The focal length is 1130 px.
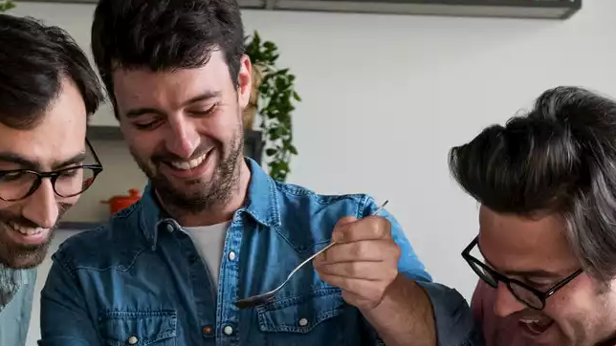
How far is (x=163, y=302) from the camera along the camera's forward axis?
67.2 inches

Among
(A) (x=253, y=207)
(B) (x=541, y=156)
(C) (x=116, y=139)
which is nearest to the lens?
(B) (x=541, y=156)

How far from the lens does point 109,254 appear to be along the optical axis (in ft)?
5.71

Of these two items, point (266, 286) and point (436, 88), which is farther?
point (436, 88)

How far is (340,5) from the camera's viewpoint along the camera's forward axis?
3.45 metres

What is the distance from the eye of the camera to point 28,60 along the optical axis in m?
1.48

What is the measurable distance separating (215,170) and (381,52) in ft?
6.50

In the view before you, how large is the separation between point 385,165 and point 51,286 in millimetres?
1955

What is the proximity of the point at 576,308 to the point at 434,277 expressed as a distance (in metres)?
2.05

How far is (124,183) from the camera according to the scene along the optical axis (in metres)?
3.53

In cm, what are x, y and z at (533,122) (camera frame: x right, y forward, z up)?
(30, 149, 7)

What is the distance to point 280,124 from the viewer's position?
3.36 metres

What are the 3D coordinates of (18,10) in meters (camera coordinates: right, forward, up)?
(-0.90, 3.50, 0.51)

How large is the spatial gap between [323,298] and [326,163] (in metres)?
1.87

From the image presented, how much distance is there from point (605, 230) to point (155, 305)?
671 mm

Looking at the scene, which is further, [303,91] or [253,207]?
[303,91]

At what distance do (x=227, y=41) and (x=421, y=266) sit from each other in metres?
0.46

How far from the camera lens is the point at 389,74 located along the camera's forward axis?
3.56 m

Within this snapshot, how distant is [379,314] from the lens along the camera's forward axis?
155 centimetres

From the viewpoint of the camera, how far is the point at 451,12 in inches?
138

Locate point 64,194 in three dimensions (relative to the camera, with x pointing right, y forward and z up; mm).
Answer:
(-331, 1528, -29)

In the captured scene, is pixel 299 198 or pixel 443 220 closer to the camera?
pixel 299 198

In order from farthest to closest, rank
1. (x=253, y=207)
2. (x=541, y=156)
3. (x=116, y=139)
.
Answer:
(x=116, y=139) > (x=253, y=207) > (x=541, y=156)
